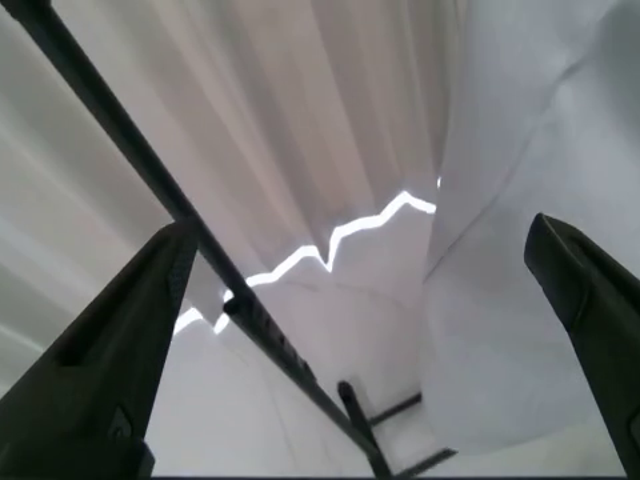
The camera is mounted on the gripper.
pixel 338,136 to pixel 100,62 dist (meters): 0.609
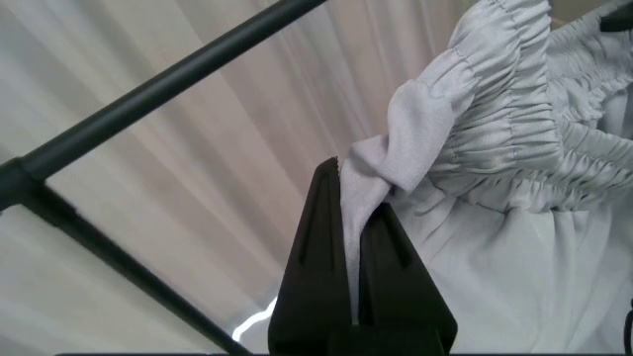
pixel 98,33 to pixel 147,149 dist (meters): 0.324
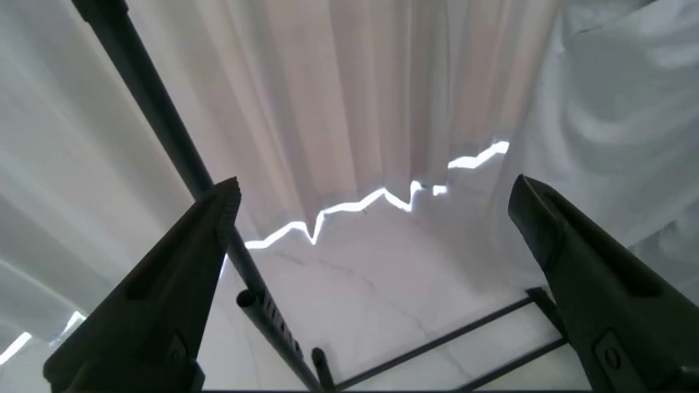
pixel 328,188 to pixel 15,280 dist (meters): 1.010
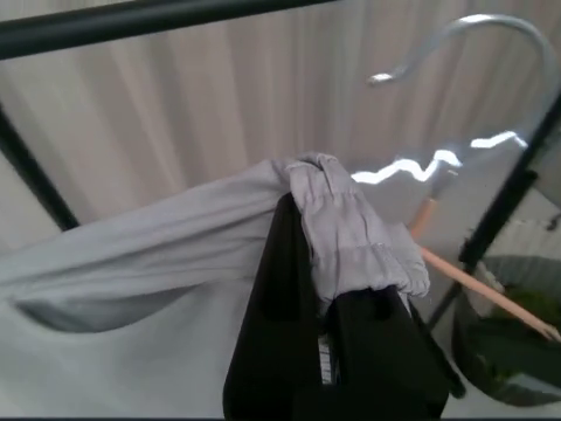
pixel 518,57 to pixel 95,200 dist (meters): 1.603
